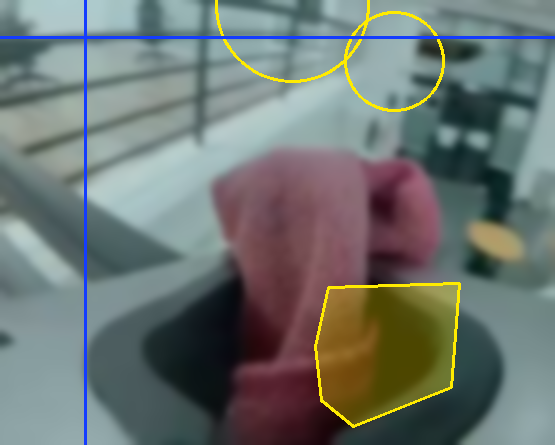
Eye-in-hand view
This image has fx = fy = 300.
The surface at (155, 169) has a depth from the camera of 1.54 metres.
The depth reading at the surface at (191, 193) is 1.44 metres.
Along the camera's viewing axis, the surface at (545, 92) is 5.41 metres out.
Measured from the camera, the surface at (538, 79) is 5.48 metres away.
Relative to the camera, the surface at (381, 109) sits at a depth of 7.21 metres.
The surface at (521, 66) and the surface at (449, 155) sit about 3.06 metres from each other.
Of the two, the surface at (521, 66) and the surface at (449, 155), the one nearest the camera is the surface at (521, 66).
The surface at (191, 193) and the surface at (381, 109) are 7.11 metres apart.
